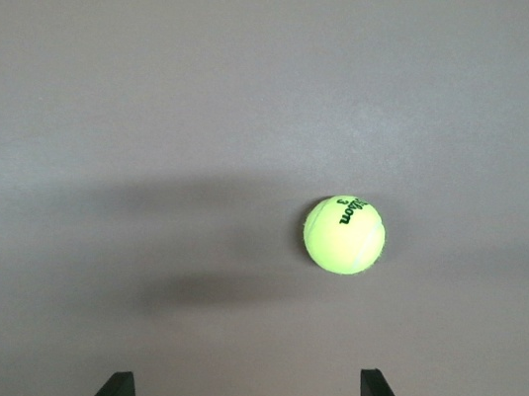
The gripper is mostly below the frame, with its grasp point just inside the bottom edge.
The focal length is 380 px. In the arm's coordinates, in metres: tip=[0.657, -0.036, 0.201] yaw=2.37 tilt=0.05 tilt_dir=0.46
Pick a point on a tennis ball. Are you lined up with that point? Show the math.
Tennis ball: at (344, 231)
Spot straight below the gripper: (263, 265)
Error right in the image ≈ 0.067 m
Error up in the image ≈ 0.040 m
Image right, in the arm's axes = (cos(yaw), sin(yaw)) = (cos(2.37), sin(2.37)) = (-0.717, 0.697)
Image up, in the arm's axes = (-sin(yaw), cos(yaw)) = (-0.697, -0.717)
Move = error right * image right + error up * image up = 0.067 * (-0.717, 0.697) + 0.040 * (-0.697, -0.717) = (-0.076, 0.018) m
New position = tip + move = (0.657, -0.036) + (-0.076, 0.018) = (0.581, -0.018) m
Distance to move = sqrt((-0.076)^2 + 0.018^2) = 0.078 m
Lined up (within 0.02 m)? 0.078 >= 0.02, so no
